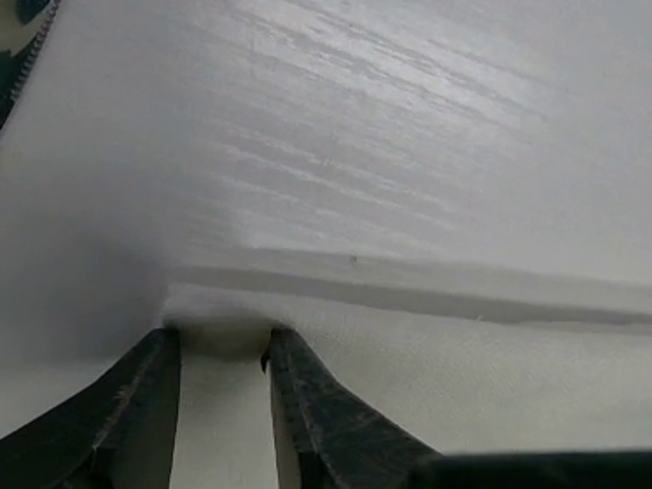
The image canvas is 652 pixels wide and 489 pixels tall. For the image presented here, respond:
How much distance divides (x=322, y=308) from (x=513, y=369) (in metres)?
0.062

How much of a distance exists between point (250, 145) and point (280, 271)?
0.030m

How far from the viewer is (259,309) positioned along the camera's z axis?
155 mm

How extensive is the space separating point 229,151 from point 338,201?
0.028m

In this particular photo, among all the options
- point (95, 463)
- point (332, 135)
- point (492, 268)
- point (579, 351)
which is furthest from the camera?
point (579, 351)

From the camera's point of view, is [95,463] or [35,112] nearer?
[95,463]

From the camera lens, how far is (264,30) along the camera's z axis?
133 millimetres

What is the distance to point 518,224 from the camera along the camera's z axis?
0.173 metres

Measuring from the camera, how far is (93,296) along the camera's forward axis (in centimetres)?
14.0

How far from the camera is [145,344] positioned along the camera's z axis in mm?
128

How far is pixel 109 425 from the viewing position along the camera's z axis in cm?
8.8

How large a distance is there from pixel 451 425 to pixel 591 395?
4.5 cm

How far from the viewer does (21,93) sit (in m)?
0.121

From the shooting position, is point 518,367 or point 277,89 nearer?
point 277,89

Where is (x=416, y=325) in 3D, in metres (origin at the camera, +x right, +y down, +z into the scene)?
(0.022, 0.020, 0.173)

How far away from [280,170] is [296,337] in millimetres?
35

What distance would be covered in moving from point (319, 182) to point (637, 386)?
12.2 centimetres

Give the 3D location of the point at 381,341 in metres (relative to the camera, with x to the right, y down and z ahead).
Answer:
(0.013, 0.024, 0.171)

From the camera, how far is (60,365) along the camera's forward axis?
5.61 inches

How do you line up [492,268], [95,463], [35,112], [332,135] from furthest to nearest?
[492,268] → [332,135] → [35,112] → [95,463]

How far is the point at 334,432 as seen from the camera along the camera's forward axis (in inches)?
3.46

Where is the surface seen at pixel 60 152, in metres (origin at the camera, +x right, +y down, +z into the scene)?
(-0.051, -0.018, 0.127)

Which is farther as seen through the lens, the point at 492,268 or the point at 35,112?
the point at 492,268
